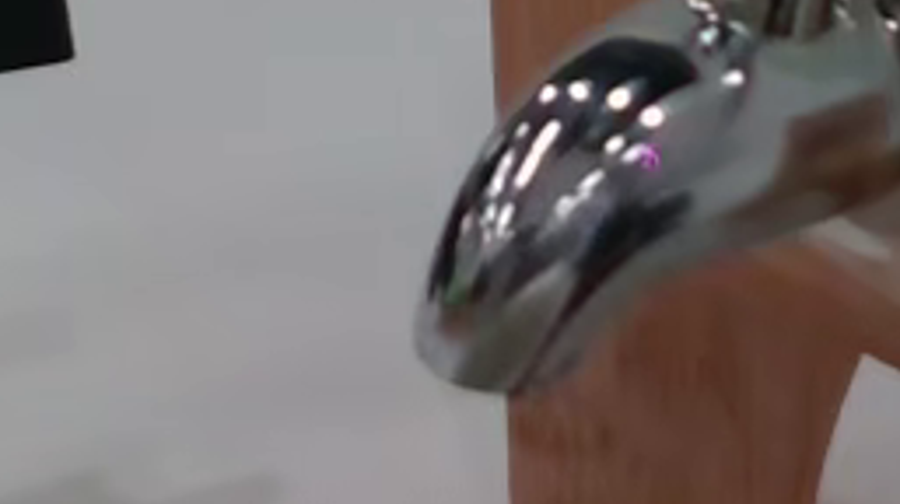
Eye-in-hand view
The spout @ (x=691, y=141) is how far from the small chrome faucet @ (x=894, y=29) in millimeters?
24mm
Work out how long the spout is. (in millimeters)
48mm
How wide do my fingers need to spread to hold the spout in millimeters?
22mm
